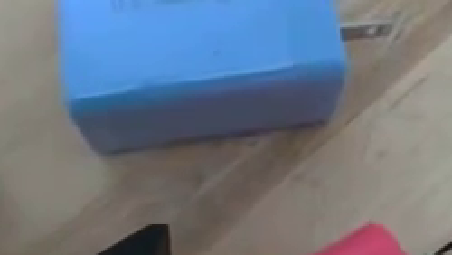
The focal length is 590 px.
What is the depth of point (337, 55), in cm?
11.2
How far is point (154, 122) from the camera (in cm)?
11.6
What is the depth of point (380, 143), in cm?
13.4
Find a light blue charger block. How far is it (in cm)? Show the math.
Location: (203, 51)
Edge pixels: (60, 43), (334, 9)
Size in the image = √((334 − 60)² + (43 − 9)²) = 276 px
Real size ≈ 5.3 cm
Distance from the camera = focal length × real size / size in the image = 590 × 5.3 / 276 = 11.3 cm
